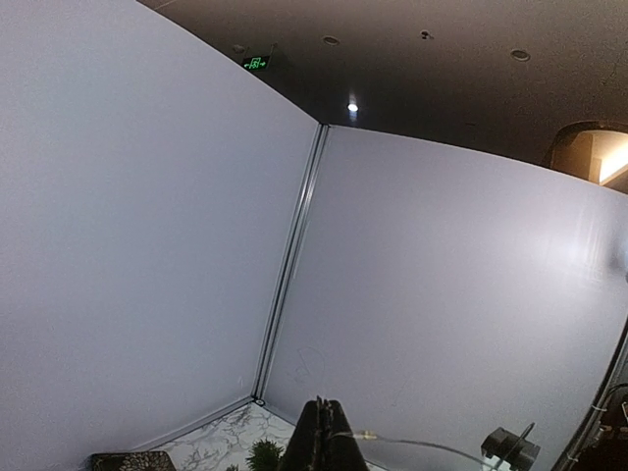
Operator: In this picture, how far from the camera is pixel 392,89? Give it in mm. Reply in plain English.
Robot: Pixel 392,89 appears at a camera distance of 2666 mm.
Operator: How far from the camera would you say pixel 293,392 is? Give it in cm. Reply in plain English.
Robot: The range from the camera to pixel 293,392 is 103.3 cm.
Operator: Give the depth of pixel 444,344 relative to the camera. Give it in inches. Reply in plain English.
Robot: The distance from the camera to pixel 444,344 is 32.7 in.
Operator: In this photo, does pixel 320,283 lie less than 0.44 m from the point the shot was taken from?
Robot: no
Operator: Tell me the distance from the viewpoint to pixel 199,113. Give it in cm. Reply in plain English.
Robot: Seen from the camera, pixel 199,113 lies at a depth of 61.5 cm.
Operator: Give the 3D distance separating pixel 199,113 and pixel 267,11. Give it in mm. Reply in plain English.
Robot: Straight-line distance, pixel 199,113 to pixel 267,11: 2018 mm.
